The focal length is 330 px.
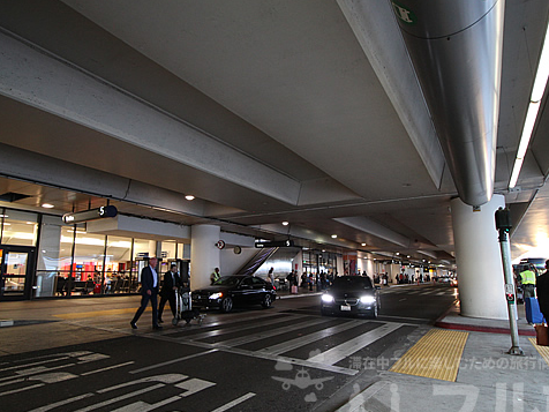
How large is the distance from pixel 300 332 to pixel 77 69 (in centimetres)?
823

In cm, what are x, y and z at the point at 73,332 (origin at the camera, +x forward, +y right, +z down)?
(844, -551, 347)

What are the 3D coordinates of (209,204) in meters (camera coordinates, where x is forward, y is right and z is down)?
(17.88, -3.61, -0.05)

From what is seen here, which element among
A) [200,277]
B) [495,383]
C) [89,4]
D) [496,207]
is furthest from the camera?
[200,277]

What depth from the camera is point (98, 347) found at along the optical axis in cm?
677

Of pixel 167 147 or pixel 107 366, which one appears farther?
pixel 167 147

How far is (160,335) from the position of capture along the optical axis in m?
8.41

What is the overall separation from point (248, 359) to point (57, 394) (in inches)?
127

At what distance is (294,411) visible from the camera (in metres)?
3.93

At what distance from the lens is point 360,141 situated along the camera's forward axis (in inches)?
326

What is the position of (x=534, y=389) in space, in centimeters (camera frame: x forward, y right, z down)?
(468, 342, 245)

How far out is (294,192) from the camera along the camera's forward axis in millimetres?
14640

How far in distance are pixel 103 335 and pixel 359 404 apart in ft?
23.1

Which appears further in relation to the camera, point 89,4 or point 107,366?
point 107,366

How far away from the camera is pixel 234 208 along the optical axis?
16.5 meters

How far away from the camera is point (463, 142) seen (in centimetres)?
612

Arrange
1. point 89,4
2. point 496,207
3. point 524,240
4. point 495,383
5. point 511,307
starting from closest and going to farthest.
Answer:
point 89,4
point 495,383
point 511,307
point 496,207
point 524,240

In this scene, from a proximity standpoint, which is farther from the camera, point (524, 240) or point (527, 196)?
point (524, 240)

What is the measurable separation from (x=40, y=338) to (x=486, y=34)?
33.3 feet

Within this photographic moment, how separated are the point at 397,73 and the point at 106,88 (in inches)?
225

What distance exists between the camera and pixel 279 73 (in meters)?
5.56

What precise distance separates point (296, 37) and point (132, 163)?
5875 millimetres

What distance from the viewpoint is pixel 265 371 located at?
549 cm
